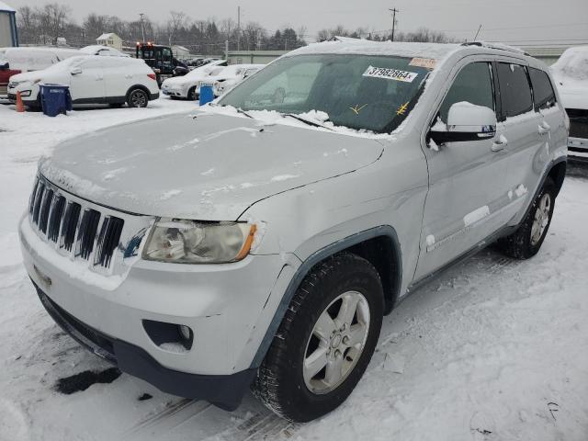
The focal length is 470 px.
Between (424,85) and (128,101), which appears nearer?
(424,85)

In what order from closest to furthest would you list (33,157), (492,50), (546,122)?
(492,50)
(546,122)
(33,157)

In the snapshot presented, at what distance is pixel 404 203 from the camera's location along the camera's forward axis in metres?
2.41

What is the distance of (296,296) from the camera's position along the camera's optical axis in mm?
1973

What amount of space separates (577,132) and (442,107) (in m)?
6.26

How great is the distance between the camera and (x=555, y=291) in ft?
12.5

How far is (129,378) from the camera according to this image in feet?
8.45

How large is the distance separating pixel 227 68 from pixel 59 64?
628 cm

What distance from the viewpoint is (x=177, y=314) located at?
67.4 inches

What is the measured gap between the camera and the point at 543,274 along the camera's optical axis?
4.16m

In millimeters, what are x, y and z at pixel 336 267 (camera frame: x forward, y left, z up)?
(2080, -188, -209)

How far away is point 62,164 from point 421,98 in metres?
1.94

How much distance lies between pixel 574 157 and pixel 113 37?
82.2m

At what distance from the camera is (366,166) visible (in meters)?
2.24

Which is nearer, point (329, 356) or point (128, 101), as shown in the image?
point (329, 356)

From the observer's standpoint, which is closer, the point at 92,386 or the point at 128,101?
the point at 92,386

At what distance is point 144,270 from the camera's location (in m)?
1.76

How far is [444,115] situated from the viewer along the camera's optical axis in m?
2.80

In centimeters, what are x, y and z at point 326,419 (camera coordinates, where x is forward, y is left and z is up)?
(235, -16, -99)

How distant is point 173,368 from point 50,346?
1.41 metres

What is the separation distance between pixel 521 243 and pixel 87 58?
13257 millimetres

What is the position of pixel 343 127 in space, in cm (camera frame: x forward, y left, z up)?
(271, -28, 54)

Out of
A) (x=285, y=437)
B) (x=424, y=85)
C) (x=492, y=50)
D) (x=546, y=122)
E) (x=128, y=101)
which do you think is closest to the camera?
(x=285, y=437)
